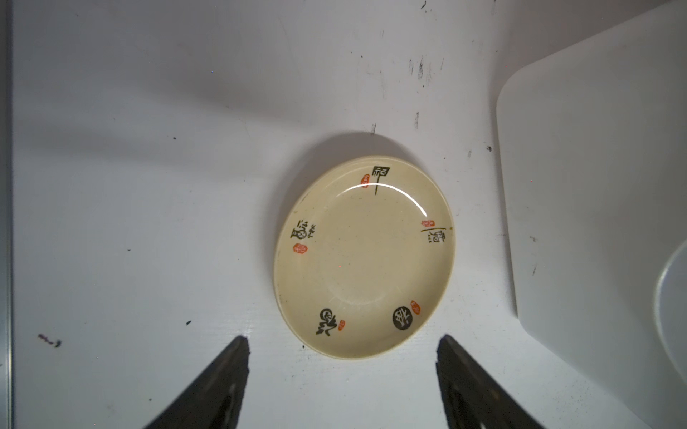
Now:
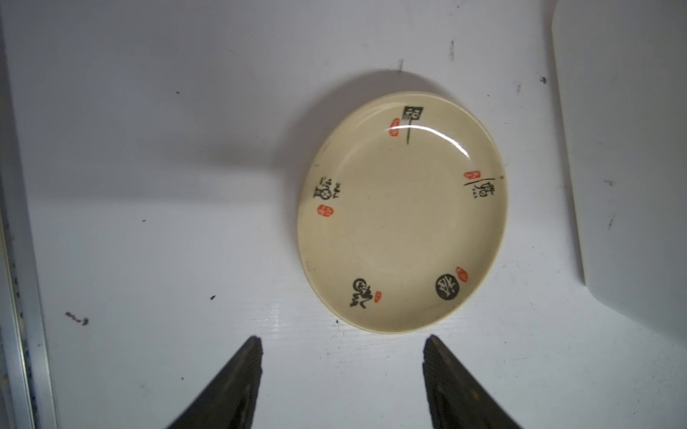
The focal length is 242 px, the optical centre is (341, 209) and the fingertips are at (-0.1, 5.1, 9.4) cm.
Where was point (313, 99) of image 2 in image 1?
[296, 153]
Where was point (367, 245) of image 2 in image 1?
[335, 279]
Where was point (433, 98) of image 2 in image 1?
[397, 161]
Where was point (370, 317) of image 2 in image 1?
[333, 344]
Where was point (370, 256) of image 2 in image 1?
[337, 288]
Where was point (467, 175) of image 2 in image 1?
[424, 223]
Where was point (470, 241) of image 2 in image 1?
[424, 279]
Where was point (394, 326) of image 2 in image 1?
[354, 352]
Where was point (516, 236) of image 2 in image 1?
[463, 275]
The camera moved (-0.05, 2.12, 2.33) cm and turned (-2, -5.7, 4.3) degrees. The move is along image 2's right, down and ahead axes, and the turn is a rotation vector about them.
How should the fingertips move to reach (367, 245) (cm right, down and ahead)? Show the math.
In image 1: (335, 279)
Lens distortion: small, but non-square pixels can throw off triangulation
Estimated depth ≈ 17.1 cm
Right of the camera = (x - centre x) × depth / focal length = (367 - 341) × 17.1 / 242 = 1.8 cm
Down from the camera = (y - centre y) × depth / focal length = (245 - 209) × 17.1 / 242 = 2.5 cm
From the fingertips = (right, down, depth) - fingertips = (1.8, 2.5, 17.1) - (-0.1, 5.1, 9.4) = (1.9, -2.6, 7.7) cm
Between the fingers? no
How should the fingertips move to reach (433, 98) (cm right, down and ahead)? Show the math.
In image 1: (397, 161)
Lens distortion: small
With the camera's turn undone = (397, 161) rotated by (2, 5.7, -4.3) degrees = (419, 146)
Disparity in y = 146 - 98 = 48 px
Pixels from centre = 146 - 209 = -63 px
Depth = (focal length × move down - pixels from centre × move ahead) / disparity = (242 × 2.12 - (-63) × 2.33) / 48 = (513.04 - (-146.79)) / 48 = 659.83 / 48 = 13.7 cm
Right of the camera ≈ 5.3 cm
Down from the camera ≈ -5.9 cm
From the fingertips = (right, down, depth) - fingertips = (5.3, -5.9, 13.7) - (-0.1, 5.1, 9.4) = (5.4, -11.0, 4.3) cm
Between the fingers? no
